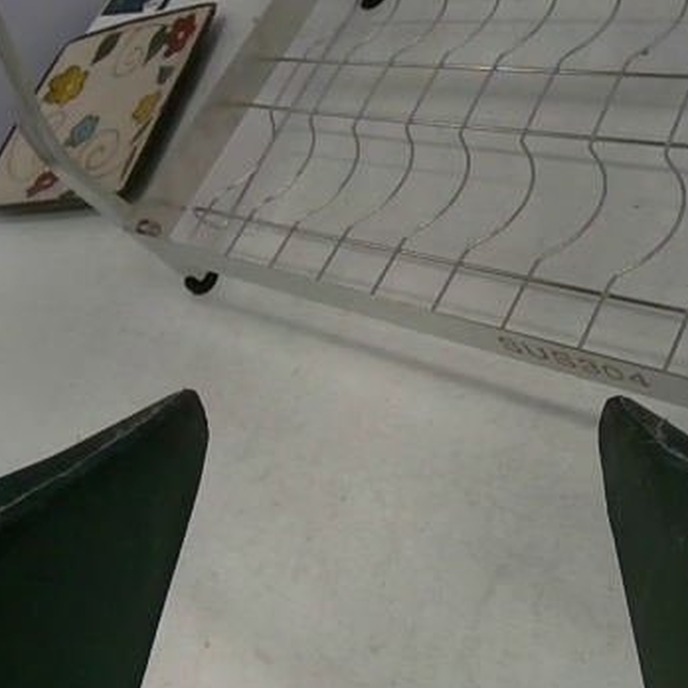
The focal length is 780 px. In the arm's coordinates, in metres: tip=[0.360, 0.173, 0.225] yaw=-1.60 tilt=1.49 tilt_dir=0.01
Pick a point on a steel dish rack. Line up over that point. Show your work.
Steel dish rack: pixel (544, 147)
Where the gripper would land: (642, 637)
Offset right in the picture ≈ -0.015 m
Offset up in the picture ≈ 0.269 m
Picture right, in the arm's axes = (cos(yaw), sin(yaw)) = (cos(-1.60), sin(-1.60)) = (-0.029, -1.000)
Picture up, in the arm's axes = (-sin(yaw), cos(yaw)) = (1.000, -0.029)
Move = offset right * picture right + offset up * picture up = -0.015 * (-0.029, -1.000) + 0.269 * (1.000, -0.029) = (0.269, 0.007) m
Goal = tip + move = (0.360, 0.173) + (0.269, 0.007) = (0.629, 0.180) m
Length of the move = sqrt(0.269^2 + 0.007^2) = 0.269 m
Already lined up (within 0.02 m)? 0.269 >= 0.02, so no
